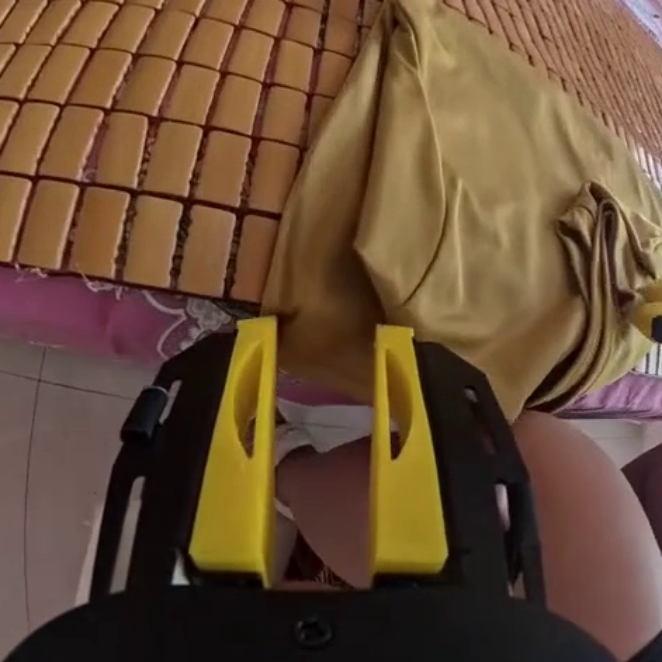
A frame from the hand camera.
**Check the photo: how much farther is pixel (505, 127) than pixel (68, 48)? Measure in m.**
approx. 0.111 m

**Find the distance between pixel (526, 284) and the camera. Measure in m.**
approx. 0.239 m

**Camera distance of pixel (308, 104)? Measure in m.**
approx. 0.214 m

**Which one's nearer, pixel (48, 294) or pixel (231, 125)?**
pixel (48, 294)

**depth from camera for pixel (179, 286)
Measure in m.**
approx. 0.176 m

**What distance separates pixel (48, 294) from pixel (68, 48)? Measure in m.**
approx. 0.147 m

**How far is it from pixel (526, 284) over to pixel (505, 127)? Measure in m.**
approx. 0.138 m

